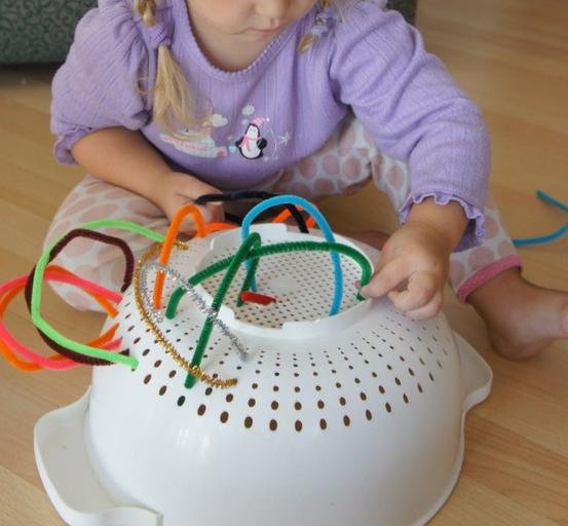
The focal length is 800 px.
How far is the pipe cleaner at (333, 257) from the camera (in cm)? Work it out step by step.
Endpoints: (245, 214), (343, 298)
True span ≈ 10.7 cm
Span in pixels = √((343 − 245)² + (298 − 214)²) = 129 px
Distance from the camera = focal length × true span ÷ span in pixels = 800 × 10.7 ÷ 129 = 66.4 cm
